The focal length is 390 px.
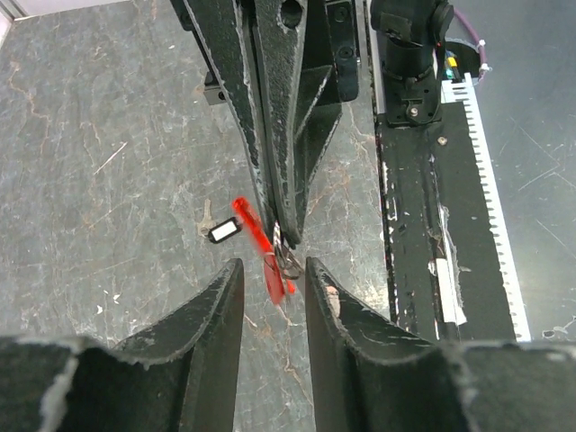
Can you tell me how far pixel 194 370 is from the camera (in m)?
0.061

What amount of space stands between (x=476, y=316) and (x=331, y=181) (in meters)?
0.225

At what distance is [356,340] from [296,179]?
0.280ft

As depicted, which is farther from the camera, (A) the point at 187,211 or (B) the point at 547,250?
(A) the point at 187,211

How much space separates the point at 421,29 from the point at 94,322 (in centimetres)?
51.7

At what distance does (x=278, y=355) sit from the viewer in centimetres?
42.1

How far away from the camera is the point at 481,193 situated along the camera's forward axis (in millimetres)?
460

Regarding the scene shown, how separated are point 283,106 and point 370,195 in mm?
363

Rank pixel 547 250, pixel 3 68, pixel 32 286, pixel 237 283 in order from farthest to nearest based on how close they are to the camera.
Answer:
pixel 3 68 → pixel 32 286 → pixel 547 250 → pixel 237 283

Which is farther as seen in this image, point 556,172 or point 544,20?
point 544,20

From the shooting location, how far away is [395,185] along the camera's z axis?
48.5 centimetres

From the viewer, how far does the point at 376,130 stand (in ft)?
1.734

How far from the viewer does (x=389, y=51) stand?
0.506 m

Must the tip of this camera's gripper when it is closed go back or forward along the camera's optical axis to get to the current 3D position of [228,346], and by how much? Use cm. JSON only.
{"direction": "back", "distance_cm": 5.1}

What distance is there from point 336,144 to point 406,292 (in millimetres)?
215

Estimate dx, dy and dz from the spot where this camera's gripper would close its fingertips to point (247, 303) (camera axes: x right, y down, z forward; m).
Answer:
(-0.041, 0.083, 0.301)

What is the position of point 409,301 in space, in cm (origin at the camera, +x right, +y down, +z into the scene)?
(13.1, 9.3, 42.3)

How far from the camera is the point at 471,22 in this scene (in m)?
0.579

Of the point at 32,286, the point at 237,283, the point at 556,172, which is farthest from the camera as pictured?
the point at 32,286

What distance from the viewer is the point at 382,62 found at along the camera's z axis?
0.548 metres

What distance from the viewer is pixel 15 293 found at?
503mm

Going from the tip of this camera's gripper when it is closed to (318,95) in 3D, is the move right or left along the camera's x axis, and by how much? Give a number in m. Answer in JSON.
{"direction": "right", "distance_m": 0.018}

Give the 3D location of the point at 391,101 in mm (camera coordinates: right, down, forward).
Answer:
(139, -155, 530)

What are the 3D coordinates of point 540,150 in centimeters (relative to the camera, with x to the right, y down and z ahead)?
(30.4, -7.9, 47.3)

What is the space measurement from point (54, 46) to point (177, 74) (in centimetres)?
29.0

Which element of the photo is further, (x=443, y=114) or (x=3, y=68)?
(x=3, y=68)

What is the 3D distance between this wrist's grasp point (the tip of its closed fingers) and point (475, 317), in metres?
0.336
